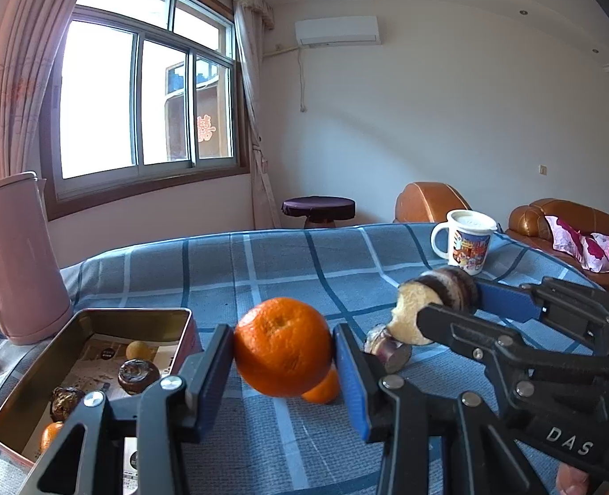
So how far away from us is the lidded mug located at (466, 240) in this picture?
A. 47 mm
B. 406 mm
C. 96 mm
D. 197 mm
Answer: B
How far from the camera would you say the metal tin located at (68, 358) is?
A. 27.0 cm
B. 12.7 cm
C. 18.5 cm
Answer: C
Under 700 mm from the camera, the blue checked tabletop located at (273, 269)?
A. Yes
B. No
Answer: A
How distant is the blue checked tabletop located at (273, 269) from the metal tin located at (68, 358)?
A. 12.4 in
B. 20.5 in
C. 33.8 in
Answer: A
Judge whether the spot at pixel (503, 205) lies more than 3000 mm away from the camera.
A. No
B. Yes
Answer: A
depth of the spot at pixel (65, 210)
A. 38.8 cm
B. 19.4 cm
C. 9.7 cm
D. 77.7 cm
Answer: D
